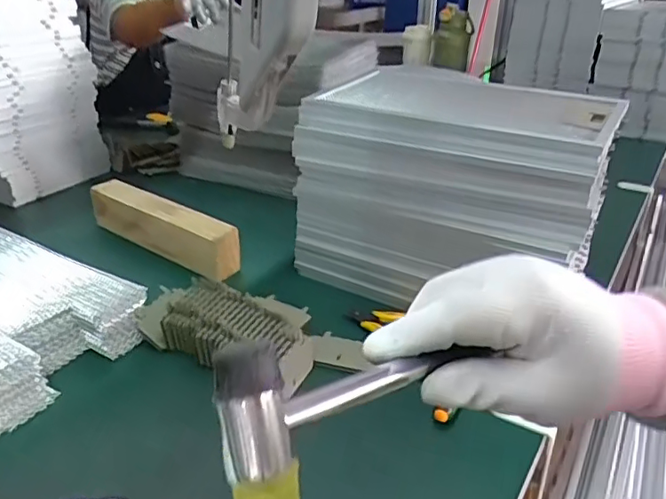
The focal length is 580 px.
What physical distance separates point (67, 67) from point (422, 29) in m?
0.901

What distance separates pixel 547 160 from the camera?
1.808 ft

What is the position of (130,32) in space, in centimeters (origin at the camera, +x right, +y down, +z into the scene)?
(-46.2, -49.6, 132.6)

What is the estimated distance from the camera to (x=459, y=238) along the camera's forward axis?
2.092ft

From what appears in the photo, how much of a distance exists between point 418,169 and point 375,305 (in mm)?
198

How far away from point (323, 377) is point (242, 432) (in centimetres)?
41.8

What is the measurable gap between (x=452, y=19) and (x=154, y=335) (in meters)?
1.164

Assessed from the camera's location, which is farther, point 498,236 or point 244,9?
point 498,236

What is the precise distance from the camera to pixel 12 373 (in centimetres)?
54.8

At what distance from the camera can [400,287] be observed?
2.299 feet

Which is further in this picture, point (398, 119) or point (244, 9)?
point (398, 119)

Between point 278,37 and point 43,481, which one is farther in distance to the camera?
point 43,481

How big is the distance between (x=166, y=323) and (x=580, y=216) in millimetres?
441

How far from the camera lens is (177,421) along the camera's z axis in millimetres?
591

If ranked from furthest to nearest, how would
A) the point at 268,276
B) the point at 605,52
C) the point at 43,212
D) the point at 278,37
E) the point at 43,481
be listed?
the point at 605,52 → the point at 43,212 → the point at 268,276 → the point at 43,481 → the point at 278,37

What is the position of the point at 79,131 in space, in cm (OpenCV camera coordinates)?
(-45.6, -21.1, 104.2)

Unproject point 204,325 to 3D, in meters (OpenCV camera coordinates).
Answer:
(-0.136, 0.080, 0.613)

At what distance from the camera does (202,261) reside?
76.9 cm

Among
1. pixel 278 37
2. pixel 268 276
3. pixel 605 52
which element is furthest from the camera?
pixel 605 52

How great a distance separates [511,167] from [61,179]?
2.639 ft

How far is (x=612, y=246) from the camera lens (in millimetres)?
1179

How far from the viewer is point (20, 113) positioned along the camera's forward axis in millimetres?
938

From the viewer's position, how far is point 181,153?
1.103m
